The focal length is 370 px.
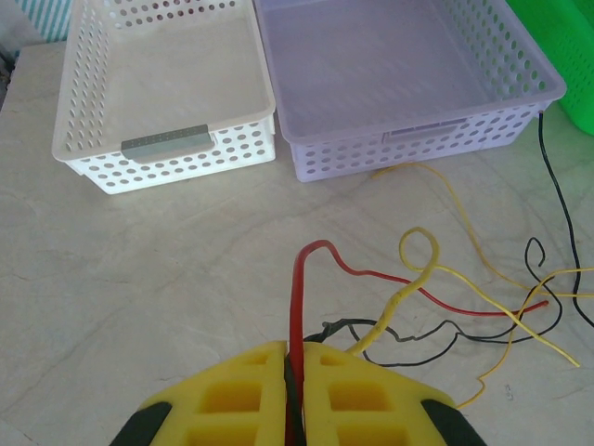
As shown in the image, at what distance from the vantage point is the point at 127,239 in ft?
1.231

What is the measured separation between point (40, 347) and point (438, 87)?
50.1 cm

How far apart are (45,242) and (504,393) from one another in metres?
0.454

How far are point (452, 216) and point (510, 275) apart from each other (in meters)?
0.073

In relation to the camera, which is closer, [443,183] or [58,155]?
[58,155]

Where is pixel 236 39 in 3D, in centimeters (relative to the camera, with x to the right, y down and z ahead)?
(-7.7, -25.4, 49.9)

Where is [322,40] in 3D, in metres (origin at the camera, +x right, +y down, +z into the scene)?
(0.041, -0.246, 0.486)

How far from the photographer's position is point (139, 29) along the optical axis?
510mm

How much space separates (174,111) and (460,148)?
33.3cm

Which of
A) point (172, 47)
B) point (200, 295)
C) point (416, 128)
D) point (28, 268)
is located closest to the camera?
point (416, 128)

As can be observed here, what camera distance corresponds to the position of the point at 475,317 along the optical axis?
0.314 metres

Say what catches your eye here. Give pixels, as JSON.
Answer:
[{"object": "red cable", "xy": [296, 297]}]

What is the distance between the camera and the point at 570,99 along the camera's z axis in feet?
1.245

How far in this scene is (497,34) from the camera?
0.383 m

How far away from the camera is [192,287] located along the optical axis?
34.6cm

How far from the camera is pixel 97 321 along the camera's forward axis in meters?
0.338

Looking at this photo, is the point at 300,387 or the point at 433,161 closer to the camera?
the point at 300,387

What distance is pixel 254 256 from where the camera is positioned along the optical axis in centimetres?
35.5
